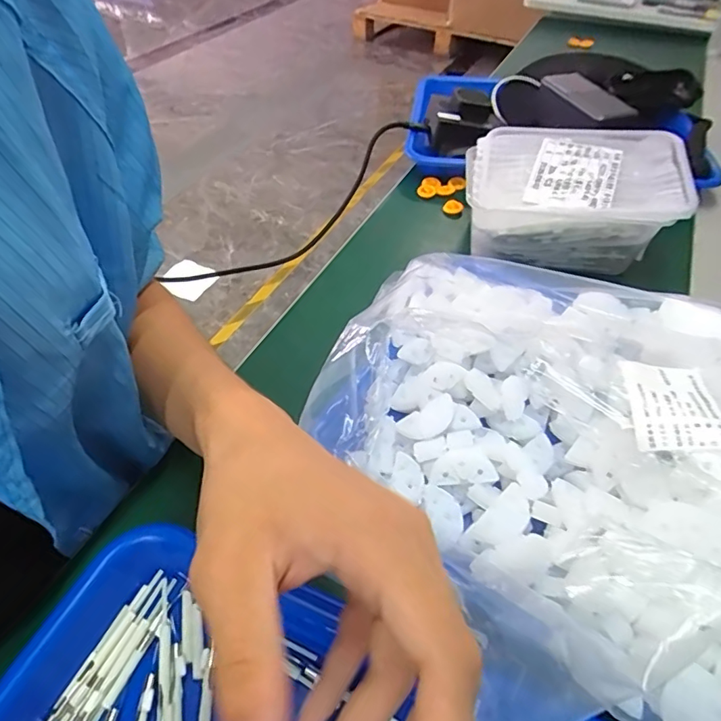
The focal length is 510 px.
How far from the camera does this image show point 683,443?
230 mm

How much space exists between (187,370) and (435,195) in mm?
368

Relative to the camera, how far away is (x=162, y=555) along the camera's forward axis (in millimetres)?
263

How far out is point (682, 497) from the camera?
225mm

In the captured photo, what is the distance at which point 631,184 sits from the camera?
43.4 cm

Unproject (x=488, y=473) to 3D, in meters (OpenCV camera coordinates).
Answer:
(0.073, 0.065, 0.290)

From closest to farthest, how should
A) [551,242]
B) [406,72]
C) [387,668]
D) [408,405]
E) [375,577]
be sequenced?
[375,577] < [387,668] < [408,405] < [551,242] < [406,72]

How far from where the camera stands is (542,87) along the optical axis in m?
0.619

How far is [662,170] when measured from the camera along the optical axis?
0.431 meters

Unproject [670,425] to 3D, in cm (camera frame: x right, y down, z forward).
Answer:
(14.5, 3.1, 23.8)

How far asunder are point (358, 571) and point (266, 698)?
0.042 metres

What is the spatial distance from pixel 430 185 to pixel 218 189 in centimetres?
142.0

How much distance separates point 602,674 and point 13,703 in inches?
10.20

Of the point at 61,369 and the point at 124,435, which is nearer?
the point at 61,369

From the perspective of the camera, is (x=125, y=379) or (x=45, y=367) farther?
(x=125, y=379)

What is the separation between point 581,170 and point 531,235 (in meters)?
0.075

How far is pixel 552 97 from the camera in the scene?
600mm

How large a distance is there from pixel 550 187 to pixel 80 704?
0.469 m

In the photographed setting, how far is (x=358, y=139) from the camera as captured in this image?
1984 millimetres

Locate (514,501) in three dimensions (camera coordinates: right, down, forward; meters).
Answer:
(0.082, 0.075, 0.271)

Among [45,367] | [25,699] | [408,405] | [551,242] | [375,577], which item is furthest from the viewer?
[551,242]

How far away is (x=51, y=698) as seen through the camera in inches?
9.25
